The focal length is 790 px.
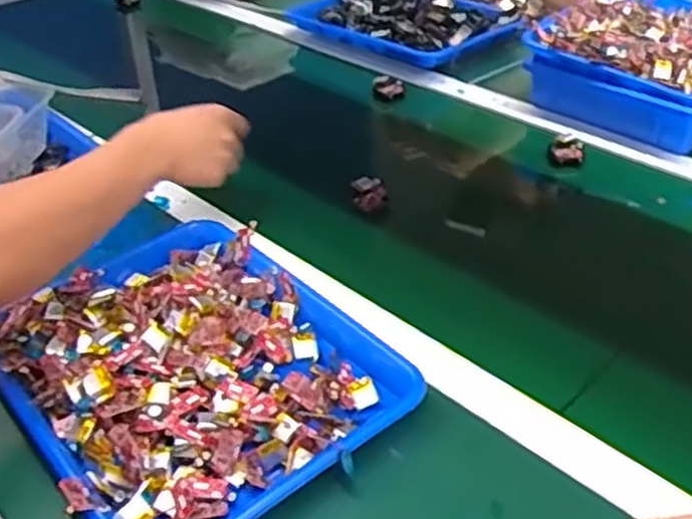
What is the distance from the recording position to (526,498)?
527 millimetres

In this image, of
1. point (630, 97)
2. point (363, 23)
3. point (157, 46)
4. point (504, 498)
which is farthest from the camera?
point (157, 46)

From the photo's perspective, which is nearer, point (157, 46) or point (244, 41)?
point (244, 41)

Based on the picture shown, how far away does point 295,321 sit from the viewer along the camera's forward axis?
672 mm

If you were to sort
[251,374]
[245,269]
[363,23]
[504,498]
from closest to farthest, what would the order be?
[504,498]
[251,374]
[245,269]
[363,23]

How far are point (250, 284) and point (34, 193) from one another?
0.190 metres

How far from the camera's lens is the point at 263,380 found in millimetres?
607

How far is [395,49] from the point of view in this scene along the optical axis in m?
1.095

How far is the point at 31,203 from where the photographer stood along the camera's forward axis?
59.2 centimetres

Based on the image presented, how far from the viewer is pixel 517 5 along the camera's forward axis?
1217 mm

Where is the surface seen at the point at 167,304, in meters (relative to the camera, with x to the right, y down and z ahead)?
(-0.145, 0.036, 0.645)

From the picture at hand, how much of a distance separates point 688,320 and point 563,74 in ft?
1.923

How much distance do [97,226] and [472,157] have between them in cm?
79.5

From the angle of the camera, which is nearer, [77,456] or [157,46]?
[77,456]

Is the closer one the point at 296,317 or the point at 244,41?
the point at 296,317

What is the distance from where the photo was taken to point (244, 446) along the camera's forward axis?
1.831ft

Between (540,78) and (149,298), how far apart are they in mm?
583

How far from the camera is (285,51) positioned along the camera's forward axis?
1.387 metres

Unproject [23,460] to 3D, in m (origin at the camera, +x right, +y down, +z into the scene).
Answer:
(-0.241, 0.150, 0.601)

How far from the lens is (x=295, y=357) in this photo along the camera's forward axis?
2.108 ft

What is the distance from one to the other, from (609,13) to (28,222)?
77.9cm

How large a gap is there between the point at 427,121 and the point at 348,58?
19.4 centimetres

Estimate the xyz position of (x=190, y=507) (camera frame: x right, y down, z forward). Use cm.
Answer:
(-10.1, 16.1, 52.2)
